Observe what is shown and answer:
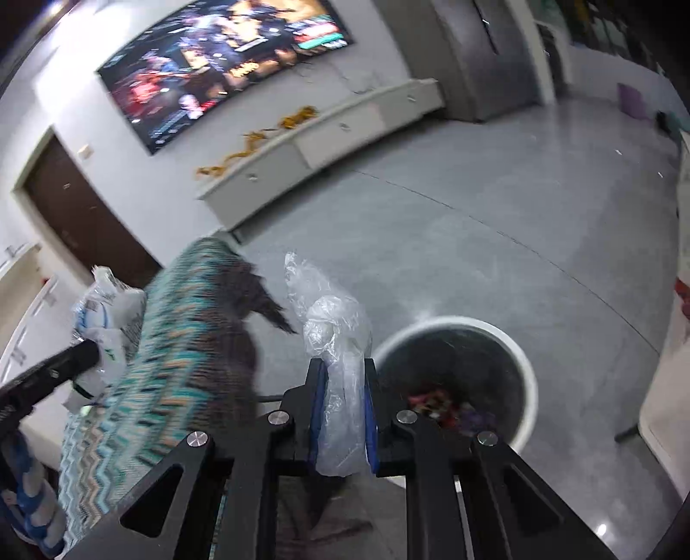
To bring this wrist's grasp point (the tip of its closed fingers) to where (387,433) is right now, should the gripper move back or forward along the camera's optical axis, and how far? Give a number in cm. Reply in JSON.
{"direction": "back", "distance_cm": 5.3}

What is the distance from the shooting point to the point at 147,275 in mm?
1878

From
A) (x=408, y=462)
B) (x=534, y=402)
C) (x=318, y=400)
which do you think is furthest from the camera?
(x=534, y=402)

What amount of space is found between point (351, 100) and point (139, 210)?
1.587m

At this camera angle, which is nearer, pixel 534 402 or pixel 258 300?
pixel 534 402

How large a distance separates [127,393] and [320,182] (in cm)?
164.8

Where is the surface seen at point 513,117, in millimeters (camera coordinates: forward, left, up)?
(1312, -1301, 1376)

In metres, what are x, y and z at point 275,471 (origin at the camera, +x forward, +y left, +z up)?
(0.063, 0.019, -0.049)

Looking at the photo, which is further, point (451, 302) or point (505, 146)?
point (505, 146)

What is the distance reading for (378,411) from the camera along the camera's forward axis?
86 millimetres

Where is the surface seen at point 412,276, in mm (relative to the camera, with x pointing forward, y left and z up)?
(816, -227, 75)

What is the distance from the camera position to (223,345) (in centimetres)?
24.5

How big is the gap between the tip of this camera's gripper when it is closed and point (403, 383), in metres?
0.336

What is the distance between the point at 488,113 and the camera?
1319 millimetres

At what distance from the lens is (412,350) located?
39.7 cm

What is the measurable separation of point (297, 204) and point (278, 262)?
532mm

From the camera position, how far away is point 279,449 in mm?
68

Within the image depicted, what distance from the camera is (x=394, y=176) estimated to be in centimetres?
128.8

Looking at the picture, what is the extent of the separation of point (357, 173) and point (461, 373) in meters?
1.409

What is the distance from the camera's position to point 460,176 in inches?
41.83

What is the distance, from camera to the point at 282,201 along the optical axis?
1.674 meters

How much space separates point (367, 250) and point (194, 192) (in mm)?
1262

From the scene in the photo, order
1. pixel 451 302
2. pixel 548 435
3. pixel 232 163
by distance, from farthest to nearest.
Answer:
pixel 232 163
pixel 451 302
pixel 548 435

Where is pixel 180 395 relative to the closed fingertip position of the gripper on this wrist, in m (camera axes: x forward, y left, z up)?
(0.060, 0.141, -0.047)

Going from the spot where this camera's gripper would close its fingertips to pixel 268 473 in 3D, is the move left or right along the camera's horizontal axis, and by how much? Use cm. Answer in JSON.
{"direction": "left", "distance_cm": 2.0}

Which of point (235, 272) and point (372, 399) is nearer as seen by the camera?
point (372, 399)

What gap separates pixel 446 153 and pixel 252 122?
3.937 ft
